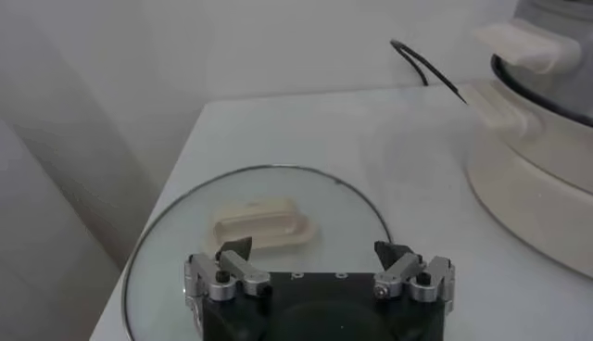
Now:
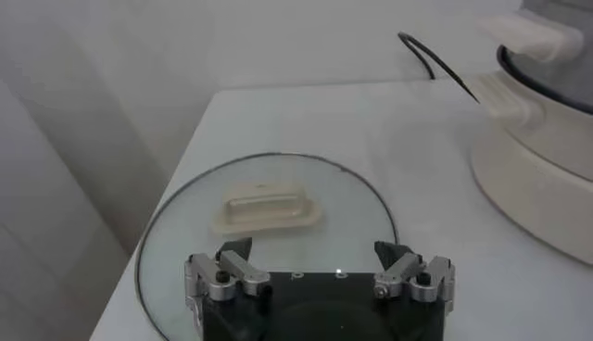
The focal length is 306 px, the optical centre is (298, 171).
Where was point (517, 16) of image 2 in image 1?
[512, 25]
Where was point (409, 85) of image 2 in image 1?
[402, 93]
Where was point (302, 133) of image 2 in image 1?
[295, 145]
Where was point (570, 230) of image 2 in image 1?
[572, 243]
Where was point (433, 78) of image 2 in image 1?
[426, 84]
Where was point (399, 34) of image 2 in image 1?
[392, 42]
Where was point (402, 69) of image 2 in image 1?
[395, 77]
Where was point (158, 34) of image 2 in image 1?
[147, 46]
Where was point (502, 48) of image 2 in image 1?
[496, 57]
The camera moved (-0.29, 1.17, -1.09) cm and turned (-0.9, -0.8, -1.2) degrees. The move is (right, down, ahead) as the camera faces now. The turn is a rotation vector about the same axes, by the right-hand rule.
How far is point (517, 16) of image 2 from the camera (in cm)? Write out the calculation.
Same point in image 1: (512, 25)
Lens distortion: small
With the camera's turn undone = (512, 25) rotated by (0.9, 0.8, 1.2) degrees = (523, 22)
Shift in x = 523 - 517 = 6 px, too small to triangulate
Depth by eye ≈ 27.5 cm
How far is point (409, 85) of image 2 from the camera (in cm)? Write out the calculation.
Same point in image 1: (402, 93)
Lens distortion: small
With the camera's turn undone = (402, 93) rotated by (0.9, 0.8, 1.2) degrees = (409, 90)
Shift in y = 90 - 85 = 5 px, too small to triangulate
Depth by eye ≈ 60.6 cm
